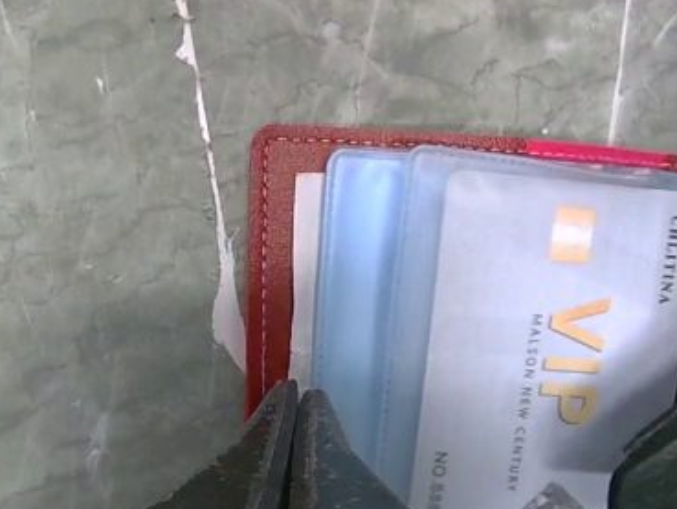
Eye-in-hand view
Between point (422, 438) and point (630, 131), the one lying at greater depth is point (630, 131).
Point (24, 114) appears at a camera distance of 13.3 centimeters.
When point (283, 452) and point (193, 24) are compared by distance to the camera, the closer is point (283, 452).
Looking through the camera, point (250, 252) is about 15.2 centimeters away.
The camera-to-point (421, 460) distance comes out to 15.0 centimeters.
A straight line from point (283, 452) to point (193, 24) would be 9.0 centimeters long.
